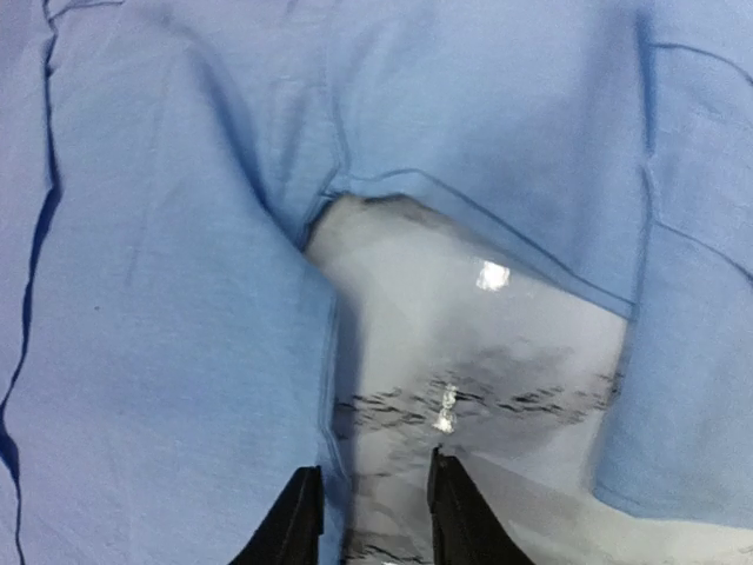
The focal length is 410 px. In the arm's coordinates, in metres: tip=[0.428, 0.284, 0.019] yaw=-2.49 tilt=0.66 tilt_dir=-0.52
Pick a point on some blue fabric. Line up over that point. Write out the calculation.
Blue fabric: at (181, 135)
Where the gripper would land: (378, 476)
Offset right in the picture ≈ -0.074 m
Offset up in the picture ≈ 0.111 m
Picture right, in the arm's axes = (cos(yaw), sin(yaw)) = (cos(-2.49), sin(-2.49)) = (-0.795, -0.606)
Picture up, in the arm's axes = (-sin(yaw), cos(yaw)) = (0.606, -0.795)
Move = offset right × picture right + offset up × picture up = -0.074 × (-0.795, -0.606) + 0.111 × (0.606, -0.795) = (0.126, -0.043) m
Goal = tip + move = (0.428, 0.284) + (0.126, -0.043) = (0.554, 0.241) m
Length of the move = √(0.126² + (-0.043)²) = 0.133 m
Lined up already (within 0.02 m)? 0.133 ≥ 0.02, so no
